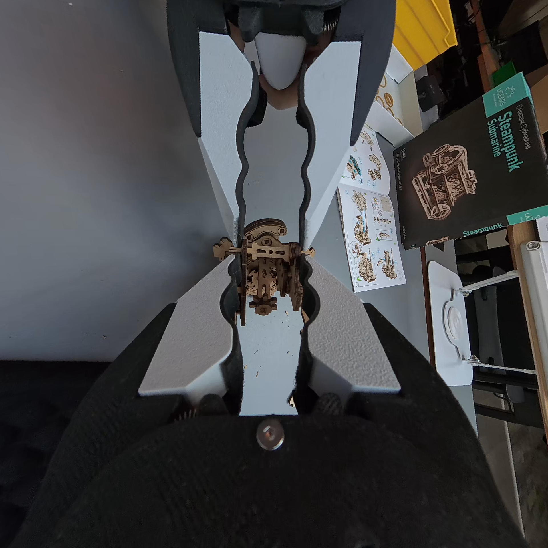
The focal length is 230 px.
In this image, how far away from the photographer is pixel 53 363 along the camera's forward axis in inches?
5.01

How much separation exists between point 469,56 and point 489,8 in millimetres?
264

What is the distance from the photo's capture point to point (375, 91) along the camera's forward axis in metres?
0.11

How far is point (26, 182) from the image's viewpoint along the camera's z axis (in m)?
0.14

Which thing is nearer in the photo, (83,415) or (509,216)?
(83,415)

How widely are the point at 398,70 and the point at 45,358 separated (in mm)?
700

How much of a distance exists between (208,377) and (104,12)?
0.28 meters

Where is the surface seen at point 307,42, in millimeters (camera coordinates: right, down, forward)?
(17, -119, 119)

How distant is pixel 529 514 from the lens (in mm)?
2764

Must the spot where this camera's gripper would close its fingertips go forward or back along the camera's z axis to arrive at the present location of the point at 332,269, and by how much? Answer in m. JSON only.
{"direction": "forward", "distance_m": 0.131}

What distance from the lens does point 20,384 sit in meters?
0.11

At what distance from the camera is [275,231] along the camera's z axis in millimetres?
162

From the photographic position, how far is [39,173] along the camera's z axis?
0.464 feet

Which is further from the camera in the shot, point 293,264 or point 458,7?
point 458,7

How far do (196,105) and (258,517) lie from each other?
0.485 ft

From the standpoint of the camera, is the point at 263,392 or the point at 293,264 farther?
the point at 263,392

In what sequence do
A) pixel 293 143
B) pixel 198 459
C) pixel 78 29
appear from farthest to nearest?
pixel 293 143 > pixel 78 29 > pixel 198 459

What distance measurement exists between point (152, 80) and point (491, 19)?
2648 millimetres

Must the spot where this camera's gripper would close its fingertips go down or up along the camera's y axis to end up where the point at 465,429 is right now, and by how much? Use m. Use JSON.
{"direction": "down", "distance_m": 0.050}

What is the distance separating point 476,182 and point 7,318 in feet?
1.61

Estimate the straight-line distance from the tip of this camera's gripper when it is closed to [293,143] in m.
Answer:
0.20

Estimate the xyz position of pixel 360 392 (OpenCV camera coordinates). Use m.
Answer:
(0.023, 0.032, 0.063)

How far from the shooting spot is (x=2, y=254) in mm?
127

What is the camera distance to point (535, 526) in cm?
283.0

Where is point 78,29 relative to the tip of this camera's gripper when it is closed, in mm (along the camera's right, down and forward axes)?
(-140, -164, 13)

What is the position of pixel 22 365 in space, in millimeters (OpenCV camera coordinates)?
(-130, 47, 119)

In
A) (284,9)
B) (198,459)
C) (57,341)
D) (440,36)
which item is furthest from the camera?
(440,36)
